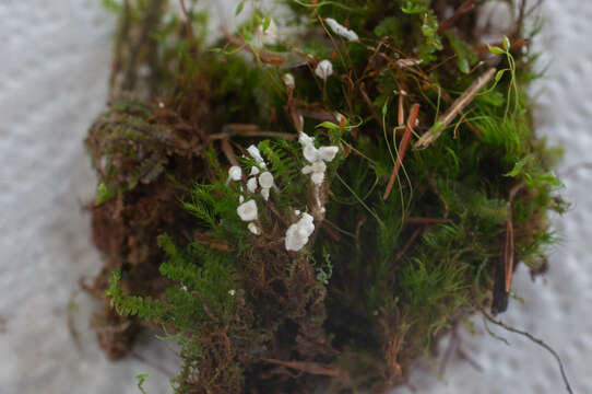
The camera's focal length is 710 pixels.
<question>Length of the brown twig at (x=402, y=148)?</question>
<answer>19 mm.</answer>
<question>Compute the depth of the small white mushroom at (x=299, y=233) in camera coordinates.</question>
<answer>116 mm.</answer>
